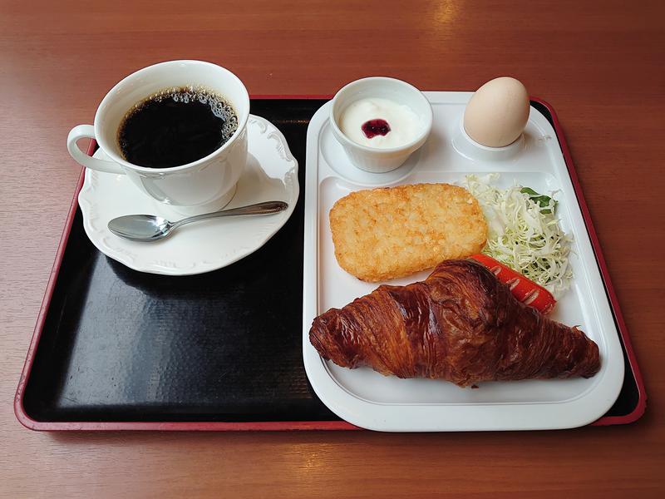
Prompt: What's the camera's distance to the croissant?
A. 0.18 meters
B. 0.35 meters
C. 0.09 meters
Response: B

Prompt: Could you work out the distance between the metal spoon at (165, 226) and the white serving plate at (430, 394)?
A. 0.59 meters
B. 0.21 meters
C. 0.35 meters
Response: B

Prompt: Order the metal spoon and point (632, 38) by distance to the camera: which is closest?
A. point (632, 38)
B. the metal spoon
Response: B

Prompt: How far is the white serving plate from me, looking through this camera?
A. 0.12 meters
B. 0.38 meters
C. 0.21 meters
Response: B

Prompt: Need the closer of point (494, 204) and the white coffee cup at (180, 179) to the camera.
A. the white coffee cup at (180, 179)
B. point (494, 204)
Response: A

